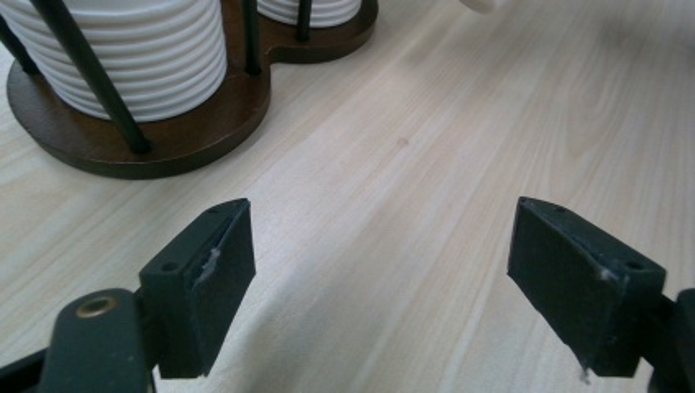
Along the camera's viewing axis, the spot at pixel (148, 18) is 11.6cm out.
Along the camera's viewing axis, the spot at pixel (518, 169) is 18.8cm out.
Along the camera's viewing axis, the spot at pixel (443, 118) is 19.7cm out.
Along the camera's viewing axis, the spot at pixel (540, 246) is 8.3cm out.
